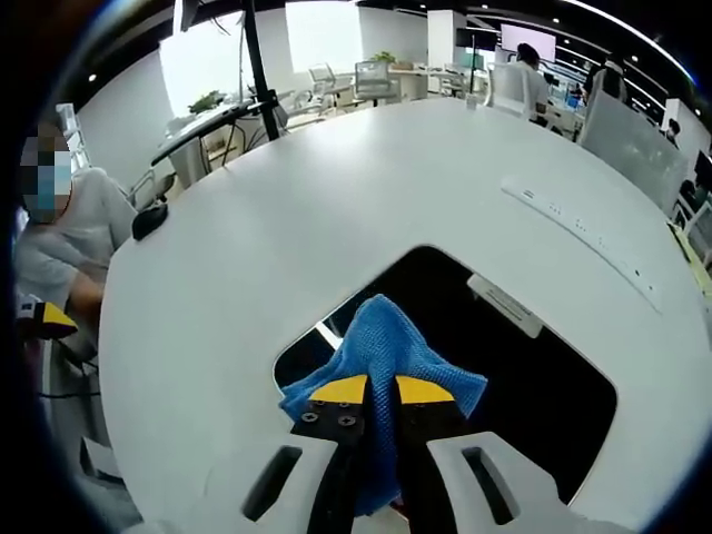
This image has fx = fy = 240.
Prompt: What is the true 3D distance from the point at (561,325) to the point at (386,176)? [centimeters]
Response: It comes to 26.7 centimetres.

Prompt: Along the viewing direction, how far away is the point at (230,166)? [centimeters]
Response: Roughly 40.6 centimetres.

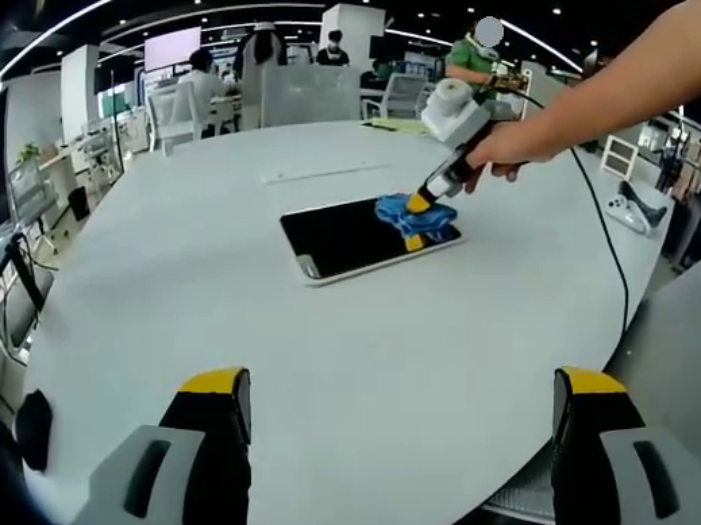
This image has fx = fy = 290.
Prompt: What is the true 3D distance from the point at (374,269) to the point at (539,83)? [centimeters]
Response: It comes to 137.8 centimetres.

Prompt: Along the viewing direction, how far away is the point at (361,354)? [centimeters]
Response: Roughly 25.3 centimetres.

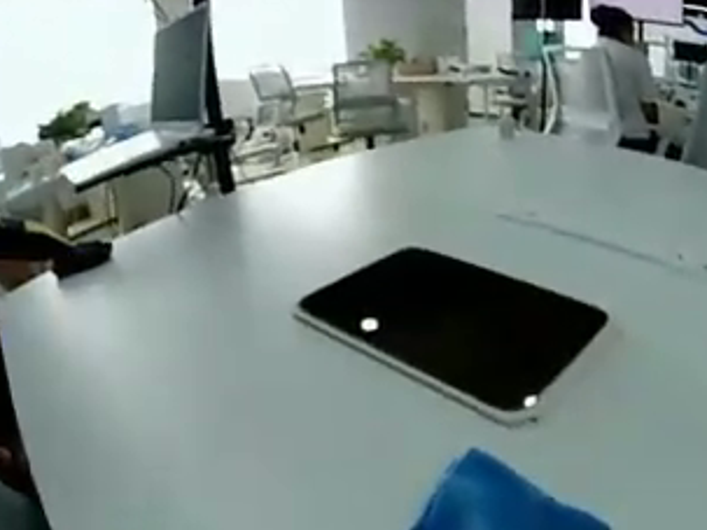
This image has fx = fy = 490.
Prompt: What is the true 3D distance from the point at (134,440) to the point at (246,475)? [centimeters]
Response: It comes to 9.9 centimetres.

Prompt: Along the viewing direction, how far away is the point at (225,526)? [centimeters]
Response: Roughly 23.4 centimetres.

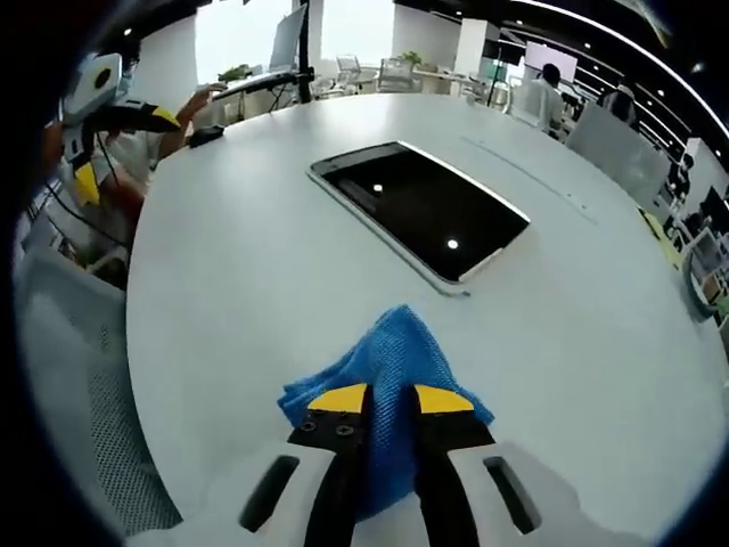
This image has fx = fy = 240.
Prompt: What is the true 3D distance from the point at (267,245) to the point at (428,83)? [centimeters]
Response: It comes to 485.6 centimetres.

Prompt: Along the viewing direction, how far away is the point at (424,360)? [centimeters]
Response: Roughly 11.9 centimetres.

